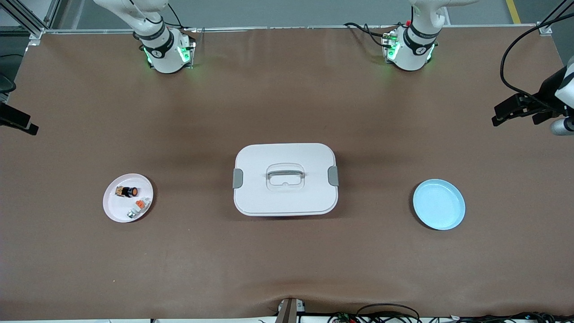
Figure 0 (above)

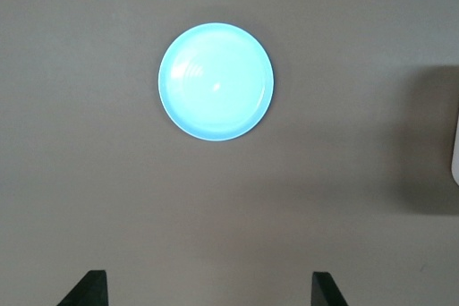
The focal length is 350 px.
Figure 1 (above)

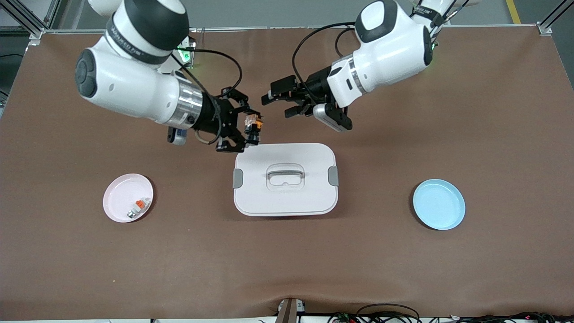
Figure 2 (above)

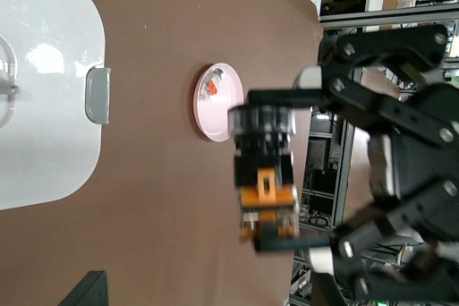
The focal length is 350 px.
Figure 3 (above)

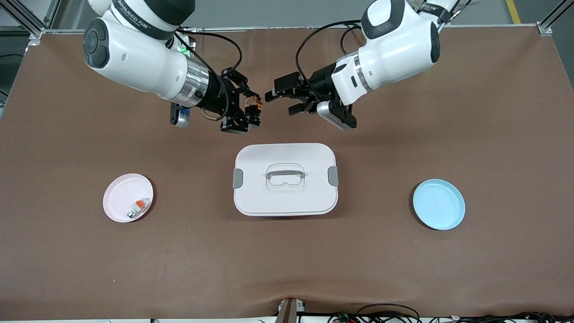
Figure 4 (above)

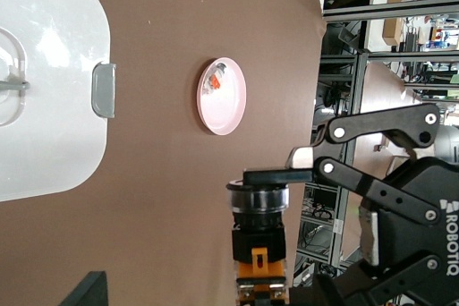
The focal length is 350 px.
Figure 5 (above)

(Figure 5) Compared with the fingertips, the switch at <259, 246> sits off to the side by 2.5 cm right.
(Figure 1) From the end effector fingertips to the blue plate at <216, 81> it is 44.8 cm.
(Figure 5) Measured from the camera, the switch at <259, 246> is 18.8 cm away.
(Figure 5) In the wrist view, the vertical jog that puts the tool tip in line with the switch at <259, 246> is 1.4 cm up.
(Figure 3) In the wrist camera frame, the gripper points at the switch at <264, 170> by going up.
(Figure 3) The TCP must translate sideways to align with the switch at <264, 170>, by 2.8 cm right.
